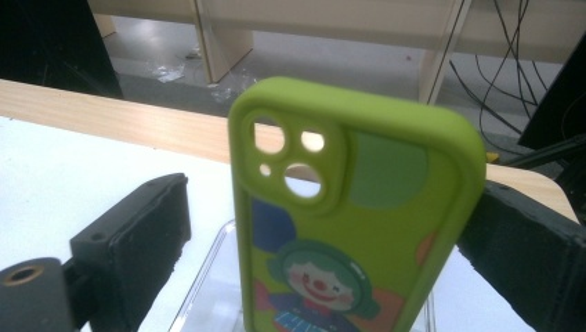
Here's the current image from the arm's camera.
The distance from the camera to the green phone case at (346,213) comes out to 0.08 meters.
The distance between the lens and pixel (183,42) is 2.18 meters.
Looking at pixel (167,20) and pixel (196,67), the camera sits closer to pixel (167,20).
